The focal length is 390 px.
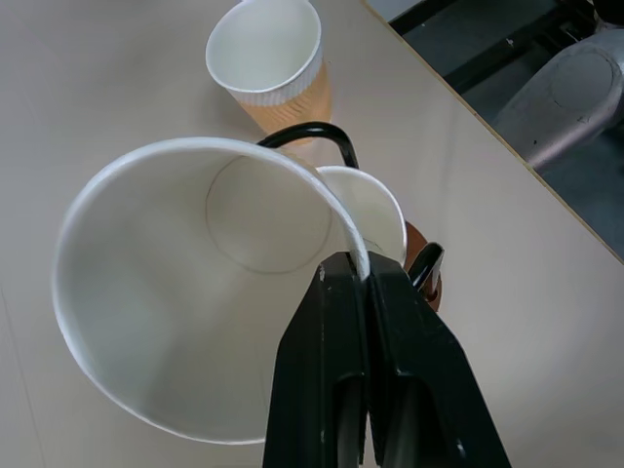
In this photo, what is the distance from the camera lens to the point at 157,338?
0.358 ft

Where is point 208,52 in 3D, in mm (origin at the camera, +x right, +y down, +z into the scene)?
(-66, -116, 240)

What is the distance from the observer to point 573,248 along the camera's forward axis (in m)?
0.239

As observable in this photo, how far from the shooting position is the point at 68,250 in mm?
84

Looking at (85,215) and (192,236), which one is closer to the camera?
(85,215)

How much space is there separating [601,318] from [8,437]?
0.425 metres

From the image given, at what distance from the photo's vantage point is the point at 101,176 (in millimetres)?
75

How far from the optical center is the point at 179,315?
125mm

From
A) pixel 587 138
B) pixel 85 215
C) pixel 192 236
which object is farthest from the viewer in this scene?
pixel 587 138

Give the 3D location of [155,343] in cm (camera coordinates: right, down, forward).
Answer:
(-4.4, 3.0, 10.7)

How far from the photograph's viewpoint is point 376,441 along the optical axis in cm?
7.0

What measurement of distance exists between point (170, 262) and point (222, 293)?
0.027 metres

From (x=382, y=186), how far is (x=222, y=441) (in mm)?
147

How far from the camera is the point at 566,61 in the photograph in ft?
1.227

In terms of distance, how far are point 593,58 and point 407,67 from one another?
201 mm

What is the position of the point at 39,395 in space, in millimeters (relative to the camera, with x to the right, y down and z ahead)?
(-214, 126, 296)

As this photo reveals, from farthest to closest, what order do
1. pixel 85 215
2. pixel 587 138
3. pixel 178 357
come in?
pixel 587 138 > pixel 178 357 > pixel 85 215

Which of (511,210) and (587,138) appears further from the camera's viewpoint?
(587,138)

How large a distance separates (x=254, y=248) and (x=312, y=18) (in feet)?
0.510

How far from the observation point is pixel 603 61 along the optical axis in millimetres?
351

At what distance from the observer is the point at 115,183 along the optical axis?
80mm

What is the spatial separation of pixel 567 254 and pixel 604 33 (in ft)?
0.871

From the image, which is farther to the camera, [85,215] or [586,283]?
[586,283]
